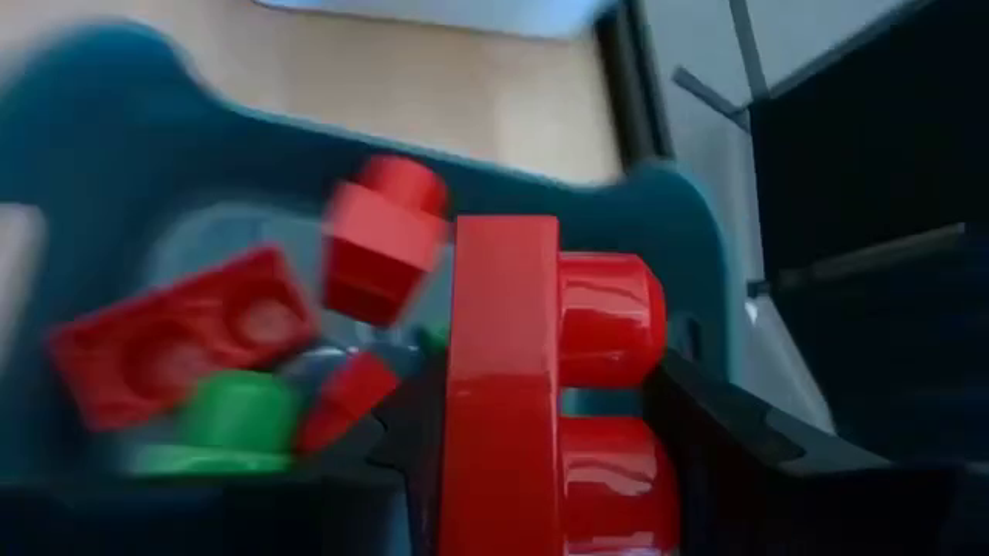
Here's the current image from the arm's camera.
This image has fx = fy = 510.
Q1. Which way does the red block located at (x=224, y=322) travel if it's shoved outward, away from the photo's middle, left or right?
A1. left

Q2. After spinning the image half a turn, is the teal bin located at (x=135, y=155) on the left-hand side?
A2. no

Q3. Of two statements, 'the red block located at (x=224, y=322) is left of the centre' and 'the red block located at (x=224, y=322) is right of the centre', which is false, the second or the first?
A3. the second

